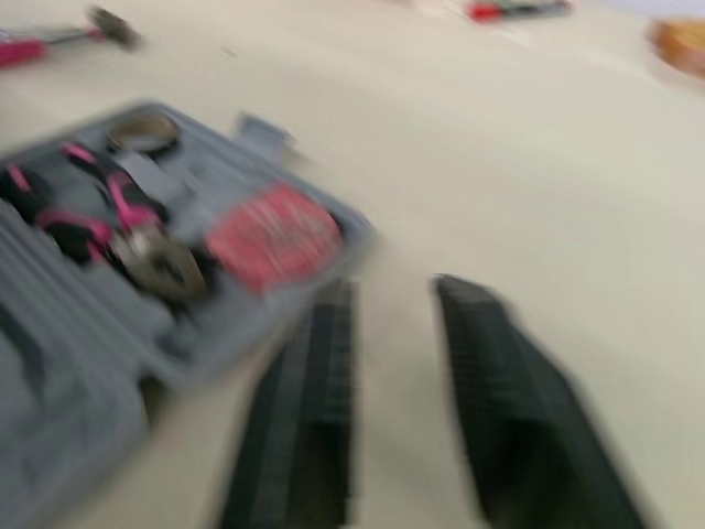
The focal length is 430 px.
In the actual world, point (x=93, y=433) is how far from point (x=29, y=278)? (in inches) 3.2 in
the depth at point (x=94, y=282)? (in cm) 18.3 cm
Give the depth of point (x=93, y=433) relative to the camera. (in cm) 14.5 cm
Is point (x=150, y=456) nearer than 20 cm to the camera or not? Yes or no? yes
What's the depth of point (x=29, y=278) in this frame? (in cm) 18.3 cm
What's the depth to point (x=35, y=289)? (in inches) 7.1 in
